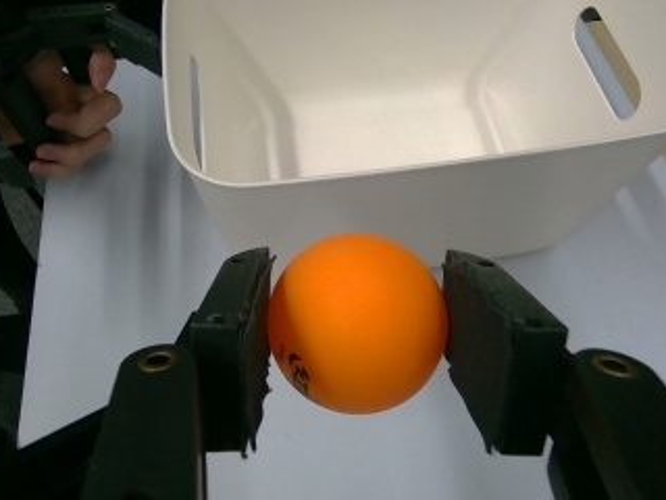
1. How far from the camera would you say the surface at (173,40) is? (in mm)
235 mm
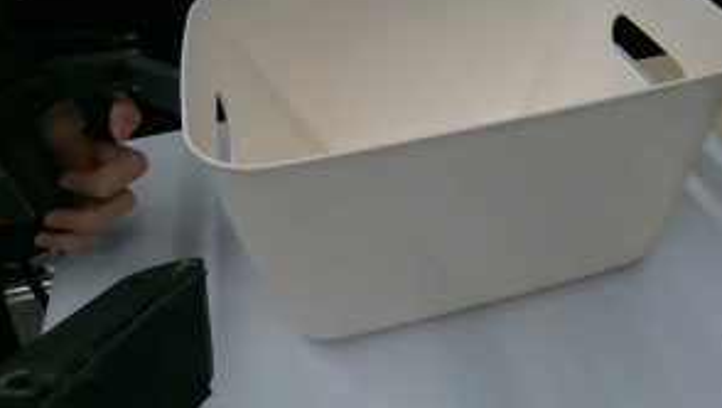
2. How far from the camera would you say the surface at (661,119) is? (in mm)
231 mm
